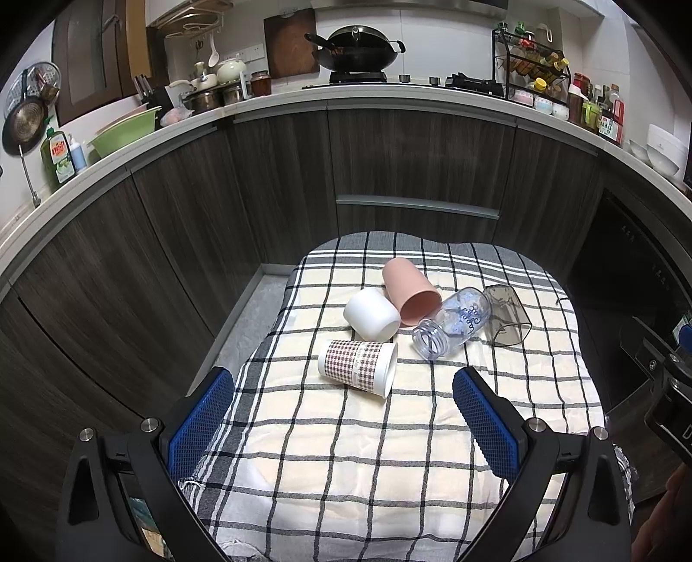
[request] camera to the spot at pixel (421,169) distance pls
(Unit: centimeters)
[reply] 76.4 centimeters
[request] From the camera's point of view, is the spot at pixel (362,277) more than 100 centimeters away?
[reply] No
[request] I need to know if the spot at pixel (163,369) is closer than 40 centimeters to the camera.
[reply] No
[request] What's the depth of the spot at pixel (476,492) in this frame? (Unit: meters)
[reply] 0.222 meters
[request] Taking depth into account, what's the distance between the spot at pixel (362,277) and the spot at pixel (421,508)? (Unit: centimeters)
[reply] 40.6 centimeters
